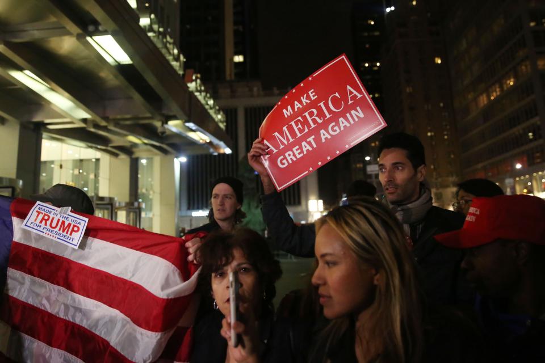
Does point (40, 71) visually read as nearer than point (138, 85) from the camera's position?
Yes

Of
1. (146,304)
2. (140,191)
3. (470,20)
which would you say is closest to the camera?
(146,304)

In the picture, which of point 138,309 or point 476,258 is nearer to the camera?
point 476,258

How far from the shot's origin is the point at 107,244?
2.70 meters

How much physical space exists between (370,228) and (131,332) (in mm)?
1825

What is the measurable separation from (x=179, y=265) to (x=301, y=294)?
0.86 metres

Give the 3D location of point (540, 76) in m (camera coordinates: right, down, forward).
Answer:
(33.86, -13.25, 45.25)

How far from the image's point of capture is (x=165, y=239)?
8.44ft

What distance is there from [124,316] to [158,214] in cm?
2180

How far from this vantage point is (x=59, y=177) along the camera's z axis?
16578 mm

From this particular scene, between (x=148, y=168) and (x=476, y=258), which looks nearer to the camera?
(x=476, y=258)

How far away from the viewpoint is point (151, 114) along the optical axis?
13.4 m

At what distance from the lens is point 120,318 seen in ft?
8.23

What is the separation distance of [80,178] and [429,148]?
76030 mm

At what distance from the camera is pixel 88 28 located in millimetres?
8234

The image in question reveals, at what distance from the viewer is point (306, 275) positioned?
2.42m

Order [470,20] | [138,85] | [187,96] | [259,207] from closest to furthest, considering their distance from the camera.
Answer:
[138,85], [187,96], [259,207], [470,20]

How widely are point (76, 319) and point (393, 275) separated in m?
2.31

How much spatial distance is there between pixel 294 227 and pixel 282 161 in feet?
1.74

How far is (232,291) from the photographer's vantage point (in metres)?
1.17

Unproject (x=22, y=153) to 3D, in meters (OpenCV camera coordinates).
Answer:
(-8.36, -0.94, 11.98)

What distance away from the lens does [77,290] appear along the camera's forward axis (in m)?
2.69

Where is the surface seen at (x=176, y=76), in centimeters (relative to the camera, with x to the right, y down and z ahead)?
(-349, -382, 1298)
